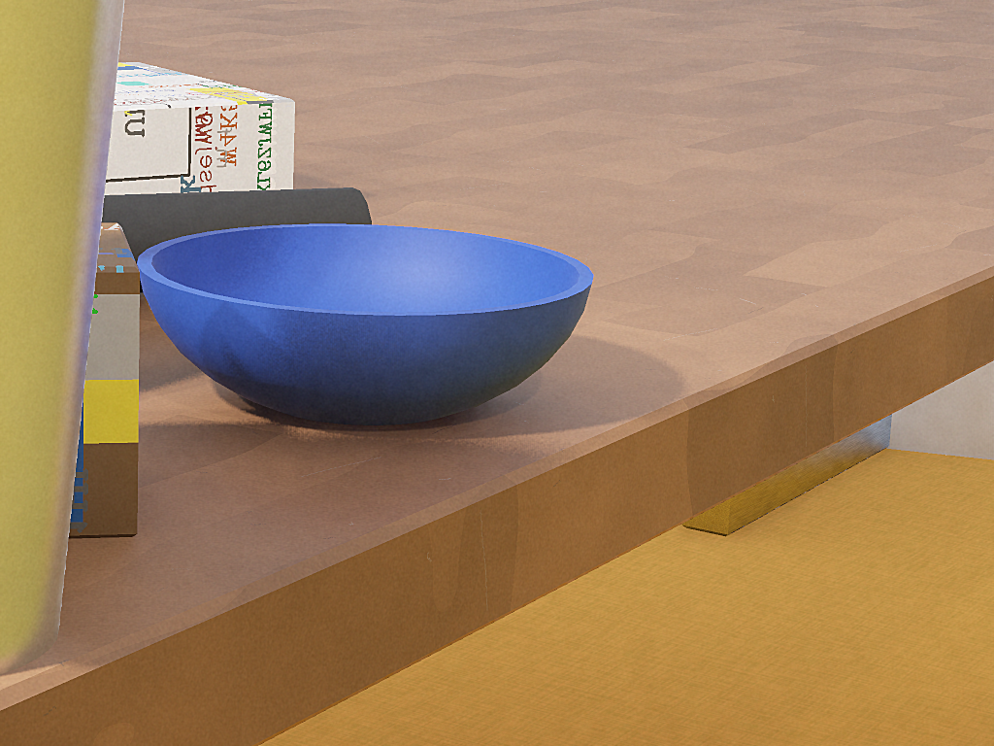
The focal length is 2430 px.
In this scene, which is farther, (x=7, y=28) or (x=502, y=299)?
(x=502, y=299)

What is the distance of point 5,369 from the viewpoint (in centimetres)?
34.2

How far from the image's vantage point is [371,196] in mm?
777

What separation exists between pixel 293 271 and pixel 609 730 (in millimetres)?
1577

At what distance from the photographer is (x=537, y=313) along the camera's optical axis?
48.8 centimetres

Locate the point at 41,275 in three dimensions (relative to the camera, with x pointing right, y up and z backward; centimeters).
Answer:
(-6.4, 1.4, -34.3)

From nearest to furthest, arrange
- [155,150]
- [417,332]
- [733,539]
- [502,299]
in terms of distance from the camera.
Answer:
[417,332]
[502,299]
[155,150]
[733,539]

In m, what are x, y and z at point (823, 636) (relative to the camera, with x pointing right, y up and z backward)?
(0.316, -0.255, -2.350)

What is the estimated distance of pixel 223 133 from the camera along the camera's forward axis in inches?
27.81

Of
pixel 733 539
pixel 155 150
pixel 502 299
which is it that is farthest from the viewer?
pixel 733 539

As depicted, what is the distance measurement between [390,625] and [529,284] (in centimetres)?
12.5

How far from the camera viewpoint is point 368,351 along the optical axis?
475mm

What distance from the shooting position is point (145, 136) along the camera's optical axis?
691 mm

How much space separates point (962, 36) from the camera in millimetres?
1392

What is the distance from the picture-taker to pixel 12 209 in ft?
1.100

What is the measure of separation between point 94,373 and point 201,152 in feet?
0.969

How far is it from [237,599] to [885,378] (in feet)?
0.934

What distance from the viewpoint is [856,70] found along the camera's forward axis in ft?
3.923

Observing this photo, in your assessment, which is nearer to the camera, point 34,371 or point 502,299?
point 34,371

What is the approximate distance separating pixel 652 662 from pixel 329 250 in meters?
1.734

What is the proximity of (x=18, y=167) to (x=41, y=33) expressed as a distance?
0.74 inches

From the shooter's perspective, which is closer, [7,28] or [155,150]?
[7,28]

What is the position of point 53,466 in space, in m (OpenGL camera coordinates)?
(-0.065, -0.014, -0.357)
